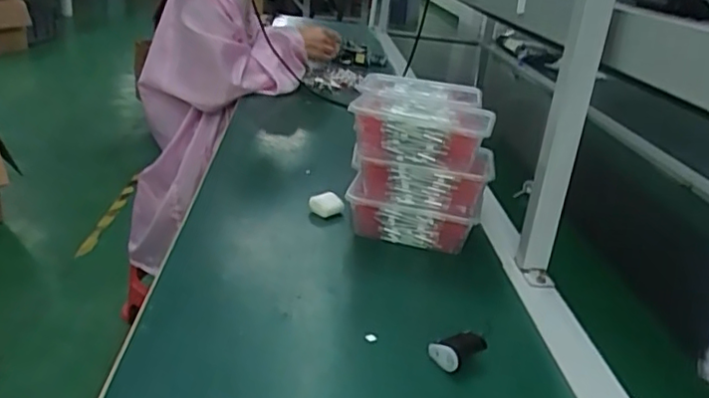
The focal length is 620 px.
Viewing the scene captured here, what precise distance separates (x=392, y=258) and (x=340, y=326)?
6.55 inches

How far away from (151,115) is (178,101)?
0.095 meters

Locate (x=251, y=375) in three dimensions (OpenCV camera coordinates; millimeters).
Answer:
(-89, 152, 530)

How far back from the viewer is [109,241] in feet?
6.924

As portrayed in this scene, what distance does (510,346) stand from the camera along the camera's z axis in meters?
0.565

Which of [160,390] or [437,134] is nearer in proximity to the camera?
[160,390]

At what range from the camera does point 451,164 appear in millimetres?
705

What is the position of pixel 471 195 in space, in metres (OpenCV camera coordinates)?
(0.138, -0.004, 0.728)

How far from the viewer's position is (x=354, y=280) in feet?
2.189

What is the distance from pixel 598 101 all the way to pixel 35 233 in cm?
188.5

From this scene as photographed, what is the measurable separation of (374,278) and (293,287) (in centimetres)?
9.2

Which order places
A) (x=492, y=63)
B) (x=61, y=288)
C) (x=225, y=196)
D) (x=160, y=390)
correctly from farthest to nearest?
(x=492, y=63) → (x=61, y=288) → (x=225, y=196) → (x=160, y=390)

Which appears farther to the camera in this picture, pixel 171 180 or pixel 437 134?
pixel 171 180

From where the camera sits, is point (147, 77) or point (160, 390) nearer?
point (160, 390)

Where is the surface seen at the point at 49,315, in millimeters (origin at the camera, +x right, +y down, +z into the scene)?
(-947, 363, 1910)

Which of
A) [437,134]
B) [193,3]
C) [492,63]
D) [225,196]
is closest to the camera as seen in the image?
[437,134]

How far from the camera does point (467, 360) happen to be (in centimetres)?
55.5

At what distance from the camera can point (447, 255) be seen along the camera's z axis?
75.2 cm

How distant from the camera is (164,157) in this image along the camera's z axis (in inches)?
57.37

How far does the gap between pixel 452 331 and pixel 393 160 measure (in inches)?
8.91

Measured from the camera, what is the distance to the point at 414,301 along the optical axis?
2.106 feet

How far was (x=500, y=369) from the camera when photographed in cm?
54.9

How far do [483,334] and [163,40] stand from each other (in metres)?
0.997
